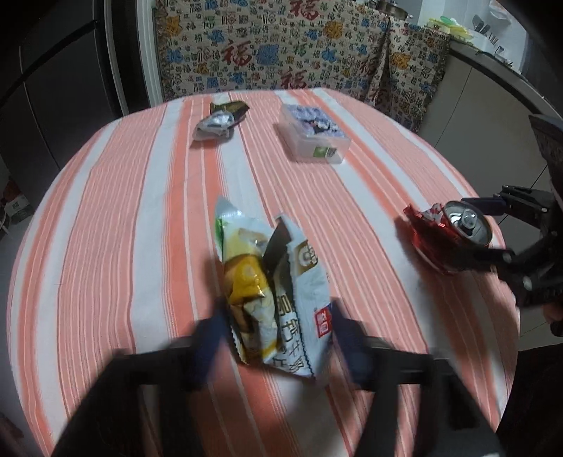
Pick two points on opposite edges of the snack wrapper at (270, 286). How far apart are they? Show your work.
Real size: about 4.8 cm
Edge pixels: (226, 295), (326, 276)
Apparent size = sqrt((326 - 226)^2 + (295 - 276)^2) = 102 px
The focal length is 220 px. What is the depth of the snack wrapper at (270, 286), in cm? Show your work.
Depth = focal length * real size / apparent size = 220 * 4.8 / 102 = 10.4 cm
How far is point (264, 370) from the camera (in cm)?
10.9
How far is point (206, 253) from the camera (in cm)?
14.6
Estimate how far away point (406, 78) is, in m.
0.580
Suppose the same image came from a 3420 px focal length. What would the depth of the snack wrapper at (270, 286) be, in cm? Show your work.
Depth = focal length * real size / apparent size = 3420 * 4.8 / 102 = 160.9 cm
